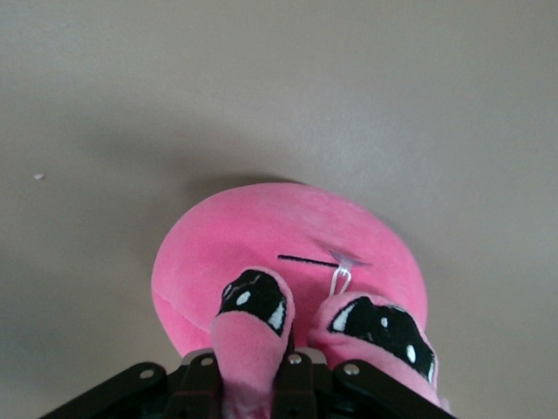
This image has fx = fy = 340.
<question>what is the distance from camera to point (x=217, y=127) minus the distance to the plush near (x=261, y=236)
(A) 45 mm
(B) 82 mm</question>
<answer>B</answer>
<question>What's the camera's distance to point (x=115, y=100)?
(A) 434 mm
(B) 271 mm</question>
<answer>B</answer>
<question>I need to know: is point (x=71, y=140) over 500 mm from the camera?
(A) Yes
(B) No</question>
<answer>B</answer>
<question>how far apart the plush near (x=261, y=236) and point (x=528, y=331)
(A) 142 mm
(B) 70 mm
(C) 35 mm
(D) 286 mm</question>
<answer>D</answer>
<question>Need depth of point (x=528, y=331) from the camera.
(A) 581 mm
(B) 311 mm</question>
<answer>B</answer>
<question>I'd like the distance from the camera to point (x=384, y=41).
(A) 397 mm
(B) 265 mm
(C) 177 mm
(D) 595 mm</question>
<answer>B</answer>
<question>Range to point (x=75, y=223)?
(A) 462 mm
(B) 114 mm
(C) 290 mm
(D) 182 mm</question>
<answer>C</answer>
